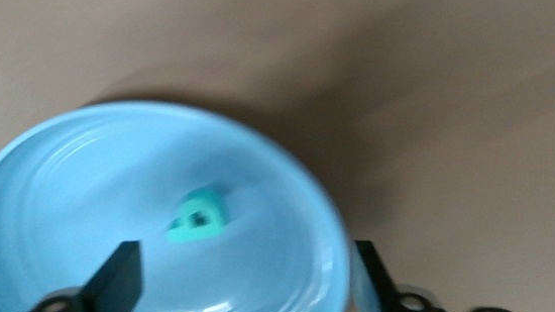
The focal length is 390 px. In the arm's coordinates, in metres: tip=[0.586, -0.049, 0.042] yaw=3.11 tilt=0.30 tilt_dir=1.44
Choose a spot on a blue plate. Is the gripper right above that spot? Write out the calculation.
Blue plate: at (239, 230)
Going straight down, the gripper lands at: (254, 197)
Error right in the picture ~ -0.009 m
Error up in the picture ~ -0.021 m
Picture right, in the arm's axes = (cos(yaw), sin(yaw)) = (cos(3.11), sin(3.11)) = (-1.000, 0.032)
Picture up, in the arm's axes = (-sin(yaw), cos(yaw)) = (-0.032, -1.000)
Move = error right * picture right + error up * picture up = -0.009 * (-1.000, 0.032) + (-0.021) * (-0.032, -1.000) = (0.010, 0.021) m
New position = tip + move = (0.586, -0.049) + (0.010, 0.021) = (0.596, -0.028) m
Distance to move = sqrt(0.010**2 + 0.021**2) = 0.023 m
Lined up (within 0.02 m)? 0.023 >= 0.02, so no
